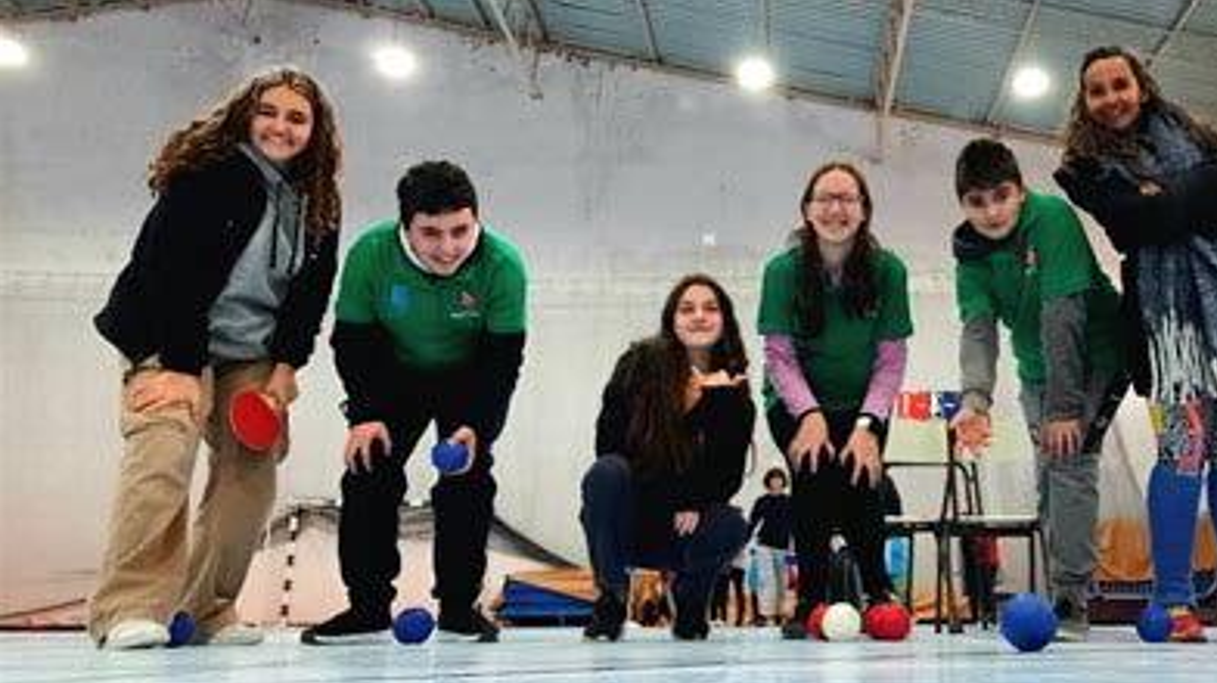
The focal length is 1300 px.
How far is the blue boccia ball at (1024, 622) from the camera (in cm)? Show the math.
Edges: (1028, 592), (1028, 652)
True size: about 8.9 cm
Apparent size = 652 - 592 = 60 px
Distance from the camera = focal length * true size / apparent size = 1300 * 8.9 / 60 = 192.8 cm
